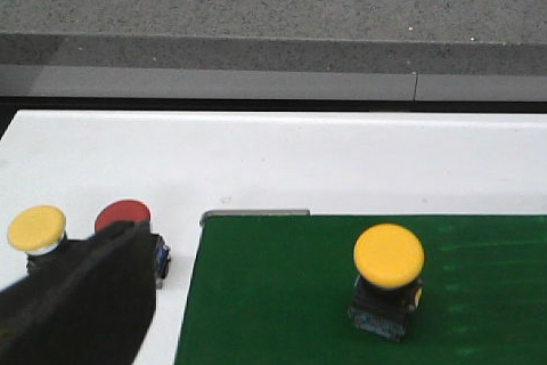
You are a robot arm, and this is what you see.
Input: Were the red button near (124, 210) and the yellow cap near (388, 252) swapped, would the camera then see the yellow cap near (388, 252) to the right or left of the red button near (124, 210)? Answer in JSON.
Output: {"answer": "left"}
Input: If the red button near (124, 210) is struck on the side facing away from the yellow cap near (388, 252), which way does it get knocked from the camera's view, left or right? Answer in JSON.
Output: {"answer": "right"}
